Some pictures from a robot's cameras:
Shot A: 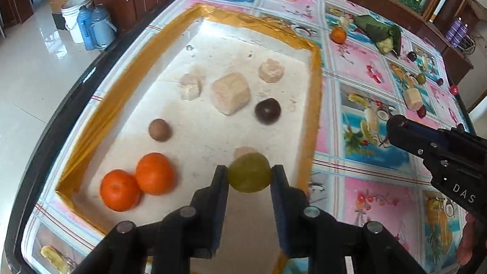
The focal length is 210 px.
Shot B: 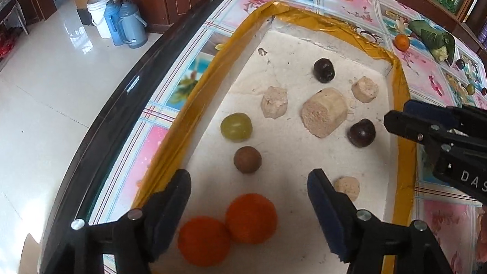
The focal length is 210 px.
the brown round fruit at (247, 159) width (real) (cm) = 2.0
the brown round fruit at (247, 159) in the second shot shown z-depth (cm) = 15.0
